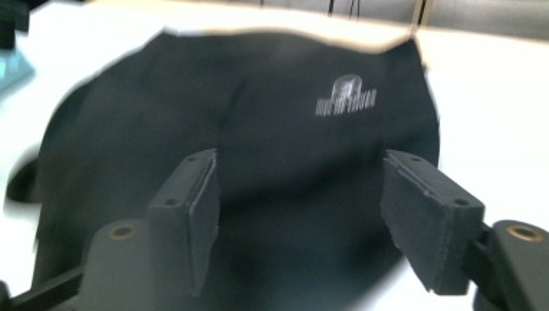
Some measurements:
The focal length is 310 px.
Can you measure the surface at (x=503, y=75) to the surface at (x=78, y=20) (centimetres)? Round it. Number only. 52
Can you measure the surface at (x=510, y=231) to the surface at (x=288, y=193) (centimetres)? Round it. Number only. 14
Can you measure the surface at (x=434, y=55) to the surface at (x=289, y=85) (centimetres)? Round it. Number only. 16
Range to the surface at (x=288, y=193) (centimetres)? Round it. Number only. 20
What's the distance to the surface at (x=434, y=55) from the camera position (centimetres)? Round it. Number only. 31
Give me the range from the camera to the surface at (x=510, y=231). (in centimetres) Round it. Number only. 6
